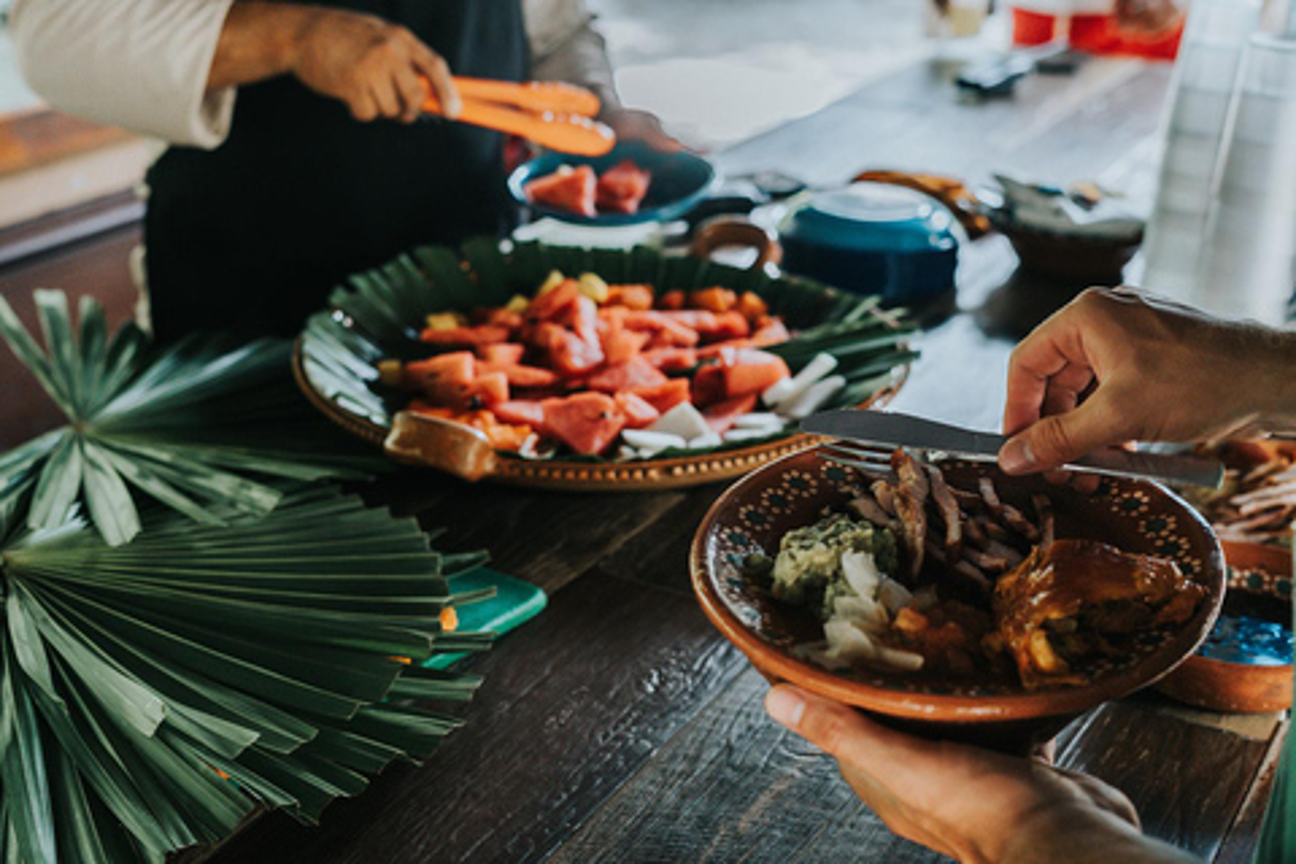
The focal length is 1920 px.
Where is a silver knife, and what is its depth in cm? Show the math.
Position in the image: (992, 444)
Endpoints: (803, 422), (1219, 476)
Apparent span = sqrt((1219 - 803)^2 + (476 - 422)^2) = 419 px
Physical span: about 23.0 cm
Depth = focal length * physical span / apparent span = 1920 * 23.0 / 419 = 105.4 cm
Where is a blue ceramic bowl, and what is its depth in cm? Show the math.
Position in the image: (662, 190)
Endpoints: (508, 184), (714, 182)
Apparent span = sqrt((714 - 508)^2 + (184 - 182)^2) = 206 px
Physical span: about 17.6 cm
Depth = focal length * physical span / apparent span = 1920 * 17.6 / 206 = 164.0 cm
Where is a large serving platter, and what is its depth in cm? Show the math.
Position in the image: (511, 274)
Endpoints: (295, 355), (905, 365)
Apparent span = sqrt((905 - 295)^2 + (365 - 355)^2) = 610 px
Physical span: about 44.6 cm
Depth = focal length * physical span / apparent span = 1920 * 44.6 / 610 = 140.4 cm
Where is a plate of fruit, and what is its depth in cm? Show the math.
Position in the image: (592, 363)
Endpoints: (295, 363), (905, 368)
Apparent span = sqrt((905 - 295)^2 + (368 - 363)^2) = 610 px
Physical span: about 42.7 cm
Depth = focal length * physical span / apparent span = 1920 * 42.7 / 610 = 134.4 cm
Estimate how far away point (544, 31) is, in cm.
180.7
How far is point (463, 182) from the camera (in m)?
1.698
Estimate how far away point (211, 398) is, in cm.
132.3
